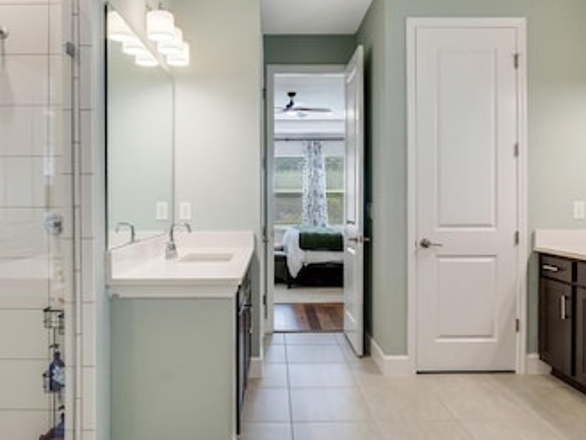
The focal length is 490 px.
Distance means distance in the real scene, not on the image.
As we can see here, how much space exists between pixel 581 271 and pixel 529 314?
565 millimetres

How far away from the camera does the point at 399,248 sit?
3.37 metres

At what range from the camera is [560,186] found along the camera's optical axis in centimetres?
340

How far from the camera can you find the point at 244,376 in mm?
2726

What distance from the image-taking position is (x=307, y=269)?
666cm

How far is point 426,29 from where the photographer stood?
334cm

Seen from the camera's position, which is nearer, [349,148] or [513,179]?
[513,179]

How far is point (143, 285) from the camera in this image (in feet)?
6.48

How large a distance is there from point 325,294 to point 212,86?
366 centimetres

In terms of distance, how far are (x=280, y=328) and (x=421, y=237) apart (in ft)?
5.87

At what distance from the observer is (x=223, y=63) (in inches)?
128

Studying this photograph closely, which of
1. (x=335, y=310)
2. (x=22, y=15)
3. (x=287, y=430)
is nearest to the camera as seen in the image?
(x=22, y=15)

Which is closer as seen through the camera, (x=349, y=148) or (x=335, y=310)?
(x=349, y=148)

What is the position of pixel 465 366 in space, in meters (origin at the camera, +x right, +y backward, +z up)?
(1.17, -3.39, -0.99)

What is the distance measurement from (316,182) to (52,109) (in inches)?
313

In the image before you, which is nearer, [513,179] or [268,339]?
[513,179]

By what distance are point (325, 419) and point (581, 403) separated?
4.97 ft

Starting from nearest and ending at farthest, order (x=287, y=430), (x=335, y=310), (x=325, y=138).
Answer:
1. (x=287, y=430)
2. (x=335, y=310)
3. (x=325, y=138)

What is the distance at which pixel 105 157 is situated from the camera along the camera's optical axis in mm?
1975

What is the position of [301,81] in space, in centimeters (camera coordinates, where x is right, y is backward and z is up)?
(11, -623, 177)

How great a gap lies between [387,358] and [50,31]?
2736mm

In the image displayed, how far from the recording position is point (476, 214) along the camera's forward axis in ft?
11.0

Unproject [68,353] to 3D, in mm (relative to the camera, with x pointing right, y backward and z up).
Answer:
(-842, -1822, -498)
